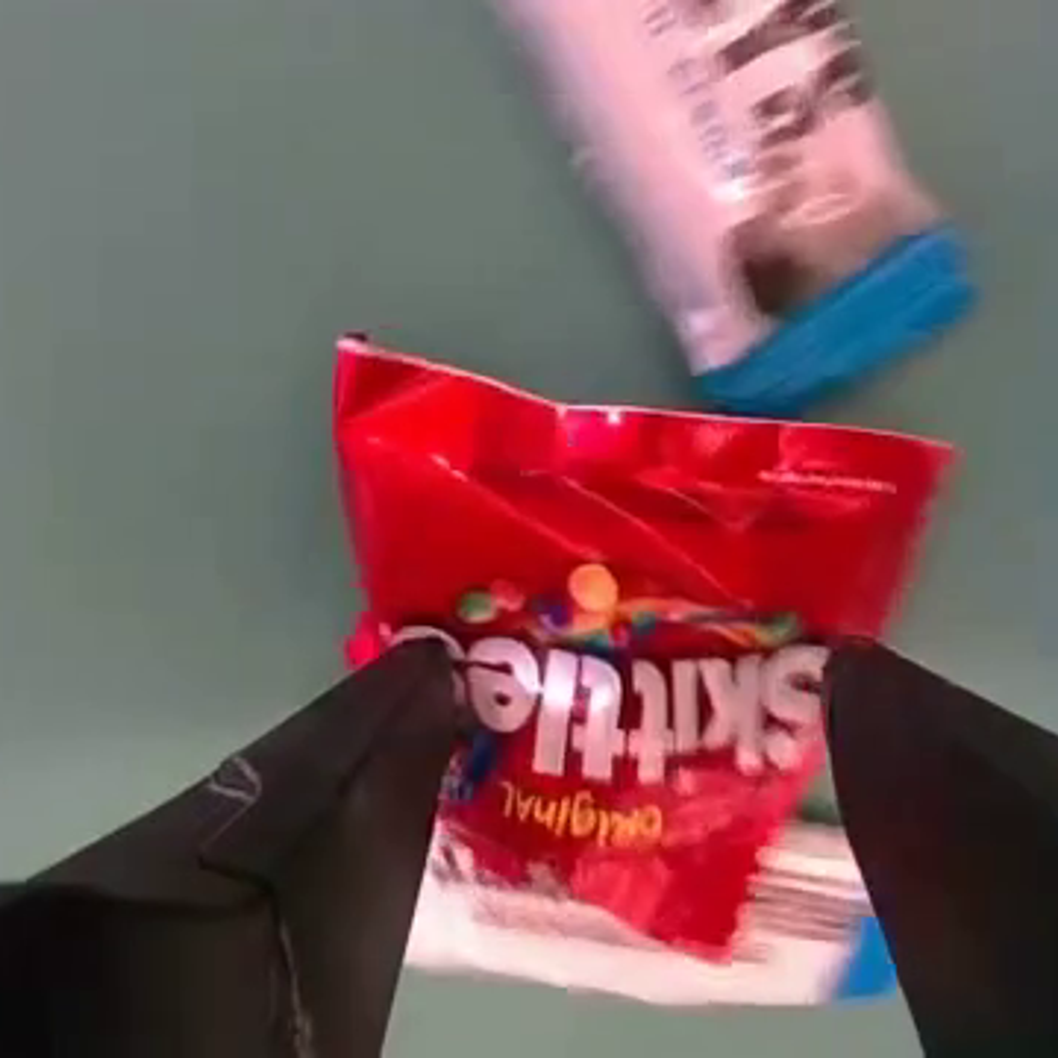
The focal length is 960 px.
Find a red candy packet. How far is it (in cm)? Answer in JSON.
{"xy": [636, 553], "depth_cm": 11.1}
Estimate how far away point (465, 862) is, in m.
0.12
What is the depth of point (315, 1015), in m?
0.06
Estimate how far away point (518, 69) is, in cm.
10.3
